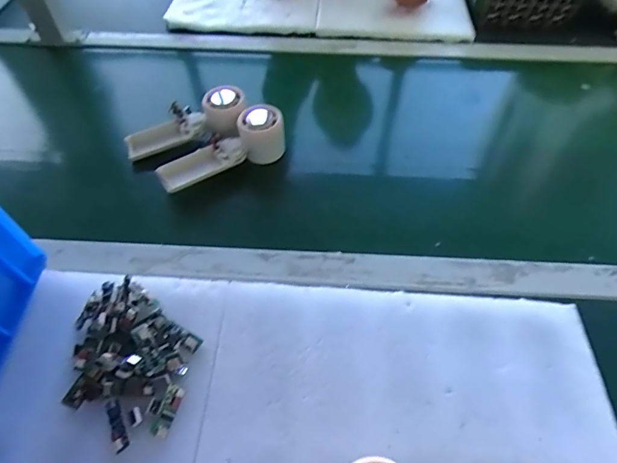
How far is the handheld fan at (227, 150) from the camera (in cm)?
53.8
